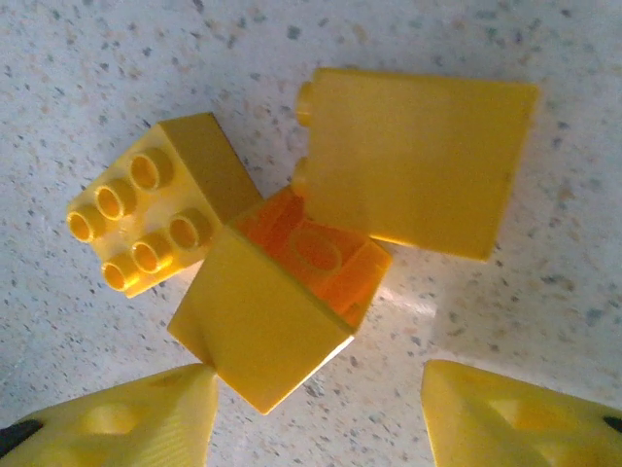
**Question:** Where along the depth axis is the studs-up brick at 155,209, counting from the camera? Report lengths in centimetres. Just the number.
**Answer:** 9.3

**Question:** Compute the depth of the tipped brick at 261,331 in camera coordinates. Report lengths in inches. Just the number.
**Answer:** 3.2

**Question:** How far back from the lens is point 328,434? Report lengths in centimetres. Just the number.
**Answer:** 13.0

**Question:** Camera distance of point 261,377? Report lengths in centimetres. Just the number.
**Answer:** 8.6

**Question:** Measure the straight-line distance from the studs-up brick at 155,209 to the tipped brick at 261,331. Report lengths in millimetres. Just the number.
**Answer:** 40

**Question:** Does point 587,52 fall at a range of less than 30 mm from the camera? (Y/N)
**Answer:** N

